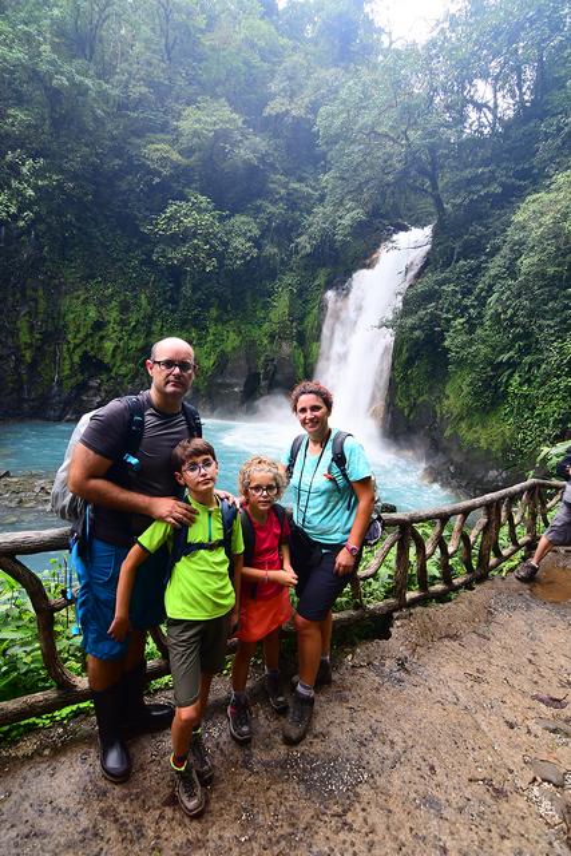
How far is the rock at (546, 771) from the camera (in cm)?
219.3
